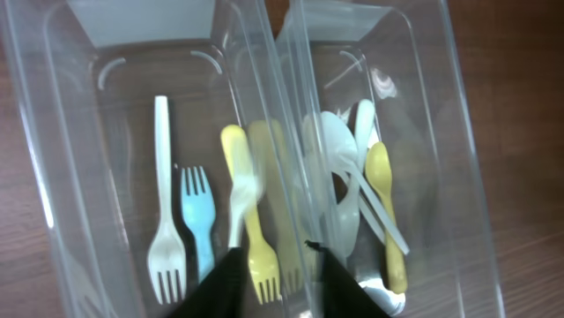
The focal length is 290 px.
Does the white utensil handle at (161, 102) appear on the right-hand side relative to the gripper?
No.
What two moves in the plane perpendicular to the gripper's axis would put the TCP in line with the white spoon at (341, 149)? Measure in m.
0.056 metres to the right and 0.038 metres down.
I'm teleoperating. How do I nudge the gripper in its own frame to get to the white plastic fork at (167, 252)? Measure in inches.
3.6 inches to the left, 3.7 inches down and 3.9 inches forward.
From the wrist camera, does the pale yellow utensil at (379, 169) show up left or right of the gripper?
Right.
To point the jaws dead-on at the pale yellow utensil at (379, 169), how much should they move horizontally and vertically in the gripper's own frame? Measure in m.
0.099 metres to the right and 0.064 metres down.
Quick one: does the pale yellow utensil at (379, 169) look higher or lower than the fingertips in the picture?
Higher.
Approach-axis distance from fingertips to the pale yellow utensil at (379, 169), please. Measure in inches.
~7.3 inches.
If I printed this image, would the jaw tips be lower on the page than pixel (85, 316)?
No.
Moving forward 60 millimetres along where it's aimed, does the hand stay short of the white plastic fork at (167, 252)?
Yes.
